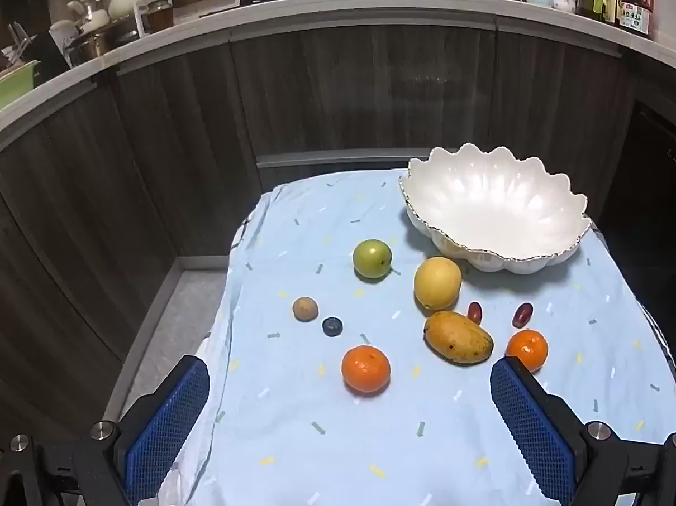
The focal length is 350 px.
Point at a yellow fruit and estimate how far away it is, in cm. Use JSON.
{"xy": [438, 282], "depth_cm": 36.7}
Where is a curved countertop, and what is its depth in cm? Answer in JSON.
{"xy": [354, 8], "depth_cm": 55.4}
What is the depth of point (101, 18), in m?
0.804
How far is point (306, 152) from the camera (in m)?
0.828
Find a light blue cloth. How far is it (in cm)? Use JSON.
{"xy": [354, 468], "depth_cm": 26.5}
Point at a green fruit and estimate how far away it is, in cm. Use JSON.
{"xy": [372, 260], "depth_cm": 41.2}
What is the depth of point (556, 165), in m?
0.784
